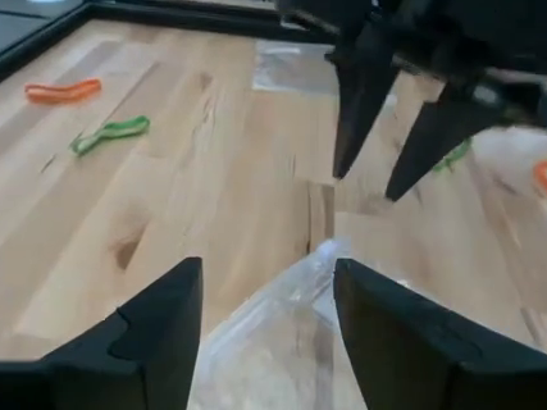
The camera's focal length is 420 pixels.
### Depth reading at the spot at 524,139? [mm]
452

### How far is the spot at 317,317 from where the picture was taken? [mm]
250

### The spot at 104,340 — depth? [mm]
62

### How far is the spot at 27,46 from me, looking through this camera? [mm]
464

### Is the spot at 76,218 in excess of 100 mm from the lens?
yes

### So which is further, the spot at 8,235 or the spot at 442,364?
spot at 8,235

